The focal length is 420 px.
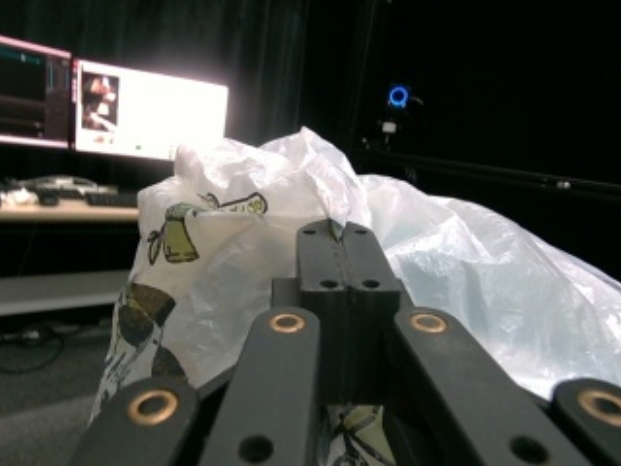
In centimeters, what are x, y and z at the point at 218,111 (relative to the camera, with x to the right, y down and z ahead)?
(-39.1, -51.4, 176.8)

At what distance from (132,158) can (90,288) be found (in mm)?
579

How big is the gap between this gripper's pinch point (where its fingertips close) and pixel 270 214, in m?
0.030

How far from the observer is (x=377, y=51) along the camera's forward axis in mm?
1435

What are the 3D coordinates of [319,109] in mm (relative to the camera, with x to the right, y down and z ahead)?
(29, -435, 1490)

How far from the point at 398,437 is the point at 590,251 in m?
1.109

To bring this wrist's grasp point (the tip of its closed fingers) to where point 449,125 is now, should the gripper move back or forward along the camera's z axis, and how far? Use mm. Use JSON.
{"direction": "forward", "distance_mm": 1164}

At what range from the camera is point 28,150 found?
163.2cm

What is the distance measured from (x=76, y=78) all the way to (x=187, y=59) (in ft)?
1.989

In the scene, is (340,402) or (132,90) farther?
(132,90)

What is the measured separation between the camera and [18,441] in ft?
4.142

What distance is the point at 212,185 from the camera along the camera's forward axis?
145 millimetres

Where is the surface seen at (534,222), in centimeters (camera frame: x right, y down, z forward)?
(56.0, -2.7, 107.7)

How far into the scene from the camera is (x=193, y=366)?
114 mm

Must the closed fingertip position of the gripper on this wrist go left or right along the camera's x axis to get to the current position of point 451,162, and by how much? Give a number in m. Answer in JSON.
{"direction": "right", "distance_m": 0.399}

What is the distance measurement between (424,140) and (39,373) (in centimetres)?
167.8

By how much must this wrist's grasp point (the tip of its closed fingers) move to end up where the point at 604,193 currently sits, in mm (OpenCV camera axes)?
(649, -96, 850)

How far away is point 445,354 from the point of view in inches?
2.62

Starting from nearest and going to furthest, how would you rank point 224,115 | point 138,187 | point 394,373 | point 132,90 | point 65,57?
1. point 394,373
2. point 65,57
3. point 132,90
4. point 224,115
5. point 138,187

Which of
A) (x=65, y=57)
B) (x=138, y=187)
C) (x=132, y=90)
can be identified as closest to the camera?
(x=65, y=57)

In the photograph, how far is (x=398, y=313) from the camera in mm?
78

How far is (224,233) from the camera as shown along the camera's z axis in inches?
5.16

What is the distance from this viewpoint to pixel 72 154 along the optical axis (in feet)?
5.699

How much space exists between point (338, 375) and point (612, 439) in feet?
0.143

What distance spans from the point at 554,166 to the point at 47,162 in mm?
1806

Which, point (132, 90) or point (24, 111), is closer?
point (24, 111)

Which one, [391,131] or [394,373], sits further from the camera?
[391,131]
